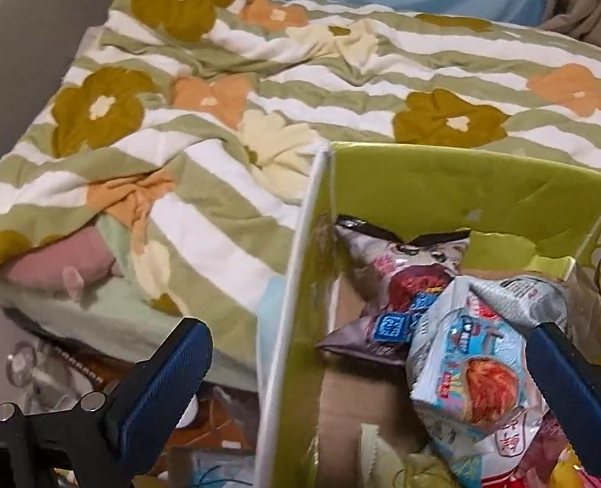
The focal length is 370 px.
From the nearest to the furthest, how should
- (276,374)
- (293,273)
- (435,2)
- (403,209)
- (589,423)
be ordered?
(589,423), (276,374), (293,273), (403,209), (435,2)

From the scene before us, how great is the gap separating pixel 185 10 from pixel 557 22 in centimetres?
119.7

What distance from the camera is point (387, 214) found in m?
0.285

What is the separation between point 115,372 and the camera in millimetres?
962

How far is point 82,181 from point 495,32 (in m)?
1.108

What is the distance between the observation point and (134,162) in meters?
0.628

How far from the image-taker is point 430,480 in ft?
0.551

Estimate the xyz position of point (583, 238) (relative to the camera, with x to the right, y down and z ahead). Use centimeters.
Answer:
(25.4, -0.1, 26.8)

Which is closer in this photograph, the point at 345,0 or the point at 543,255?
the point at 543,255

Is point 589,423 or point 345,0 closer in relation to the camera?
point 589,423

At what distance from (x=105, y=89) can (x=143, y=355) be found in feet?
1.990

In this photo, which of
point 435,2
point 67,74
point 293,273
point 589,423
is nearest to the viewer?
point 589,423

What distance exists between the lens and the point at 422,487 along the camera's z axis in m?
0.165

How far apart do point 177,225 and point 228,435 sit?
1.679 feet

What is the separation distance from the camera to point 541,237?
0.286 metres

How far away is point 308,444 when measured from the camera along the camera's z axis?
0.231m

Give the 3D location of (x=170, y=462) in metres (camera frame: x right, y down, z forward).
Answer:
(-0.320, 0.498, 0.717)

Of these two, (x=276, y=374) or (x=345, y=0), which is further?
(x=345, y=0)

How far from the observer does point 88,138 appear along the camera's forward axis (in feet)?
2.284

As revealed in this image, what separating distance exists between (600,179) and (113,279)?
70.7 cm

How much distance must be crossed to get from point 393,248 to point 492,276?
0.125 metres

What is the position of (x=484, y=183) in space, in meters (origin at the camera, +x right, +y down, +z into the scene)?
(0.139, -0.045, 0.256)

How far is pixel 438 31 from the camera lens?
85.4 cm
